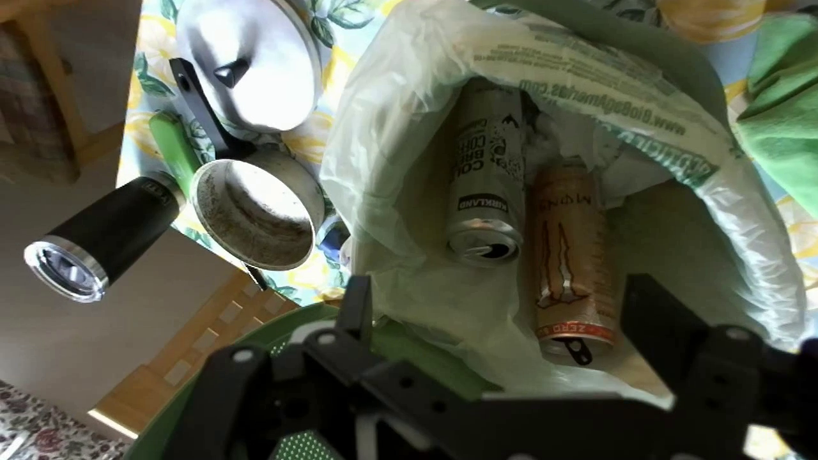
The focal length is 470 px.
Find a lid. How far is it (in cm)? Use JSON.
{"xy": [251, 30], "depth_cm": 45.5}
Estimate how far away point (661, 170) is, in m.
0.378
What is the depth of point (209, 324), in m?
0.873
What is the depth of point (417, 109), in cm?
24.2
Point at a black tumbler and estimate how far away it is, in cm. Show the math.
Position in the image: (80, 257)
Endpoints: (90, 205), (130, 266)
Span in pixels = sqrt((130 - 90)**2 + (266 - 205)**2) = 73 px
Real span ~ 8.6 cm
Depth = focal length * real span / span in pixels = 470 * 8.6 / 73 = 55.4 cm
